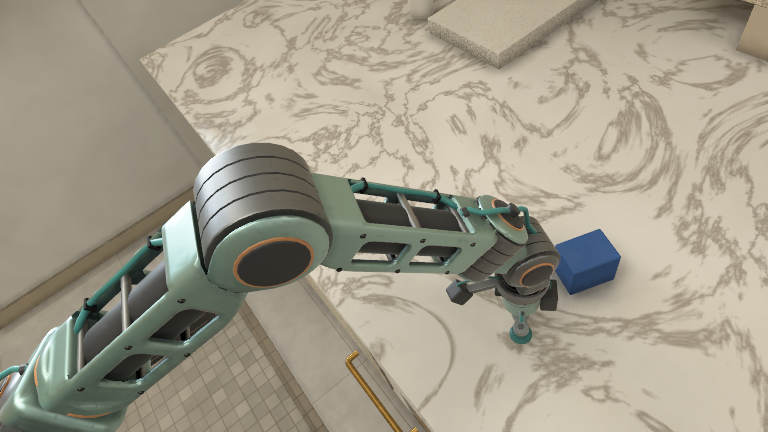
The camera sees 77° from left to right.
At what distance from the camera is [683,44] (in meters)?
1.085

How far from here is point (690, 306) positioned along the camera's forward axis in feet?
2.421

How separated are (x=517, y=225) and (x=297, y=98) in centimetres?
89.4

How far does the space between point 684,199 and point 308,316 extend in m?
1.396

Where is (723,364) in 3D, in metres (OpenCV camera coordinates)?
(0.478, 0.209, 0.681)

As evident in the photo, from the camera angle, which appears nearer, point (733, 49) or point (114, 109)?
point (733, 49)

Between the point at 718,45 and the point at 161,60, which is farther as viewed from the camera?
the point at 161,60

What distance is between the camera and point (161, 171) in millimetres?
2233

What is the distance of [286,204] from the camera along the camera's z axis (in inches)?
13.37

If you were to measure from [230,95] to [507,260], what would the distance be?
1.052 metres

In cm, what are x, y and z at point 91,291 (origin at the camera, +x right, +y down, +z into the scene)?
(-133.4, 34.4, 220.7)

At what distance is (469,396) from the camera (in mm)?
726

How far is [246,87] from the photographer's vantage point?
1340mm

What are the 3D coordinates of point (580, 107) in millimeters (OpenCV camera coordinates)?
(420, -232, 1034)

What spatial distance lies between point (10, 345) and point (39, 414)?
2.183 metres

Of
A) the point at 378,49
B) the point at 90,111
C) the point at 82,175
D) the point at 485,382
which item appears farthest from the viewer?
the point at 82,175

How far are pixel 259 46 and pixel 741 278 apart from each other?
131.6cm

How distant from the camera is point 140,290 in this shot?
0.407m

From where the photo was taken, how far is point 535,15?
1188mm

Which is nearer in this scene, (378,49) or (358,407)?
(378,49)

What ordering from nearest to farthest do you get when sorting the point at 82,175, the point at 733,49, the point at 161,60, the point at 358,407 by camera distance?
1. the point at 733,49
2. the point at 161,60
3. the point at 358,407
4. the point at 82,175

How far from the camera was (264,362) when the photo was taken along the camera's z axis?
1.804 metres

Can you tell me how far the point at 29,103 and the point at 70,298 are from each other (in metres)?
0.912
